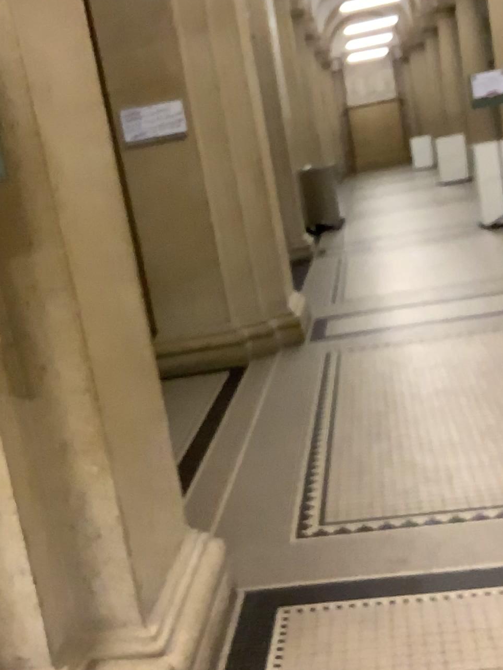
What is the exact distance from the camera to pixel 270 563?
290cm

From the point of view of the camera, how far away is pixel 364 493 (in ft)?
10.9

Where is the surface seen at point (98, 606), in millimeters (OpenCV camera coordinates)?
(-389, 689, 2169)

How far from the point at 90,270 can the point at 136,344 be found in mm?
335

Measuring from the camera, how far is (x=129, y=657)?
2.12 meters

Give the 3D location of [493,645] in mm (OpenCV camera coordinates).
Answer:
(637, 818, 2256)

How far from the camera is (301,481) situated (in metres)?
3.56

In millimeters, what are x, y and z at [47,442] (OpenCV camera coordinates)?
(-501, 263, 2080)

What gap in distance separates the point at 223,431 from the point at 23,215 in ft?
8.47

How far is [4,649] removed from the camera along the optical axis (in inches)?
80.0

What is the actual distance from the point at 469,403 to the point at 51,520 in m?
2.55

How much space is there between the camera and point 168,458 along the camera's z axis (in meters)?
2.65

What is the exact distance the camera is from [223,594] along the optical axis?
2646 mm

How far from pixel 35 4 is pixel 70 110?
261 mm

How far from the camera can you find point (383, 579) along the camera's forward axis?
8.77ft

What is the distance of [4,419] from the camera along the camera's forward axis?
193cm
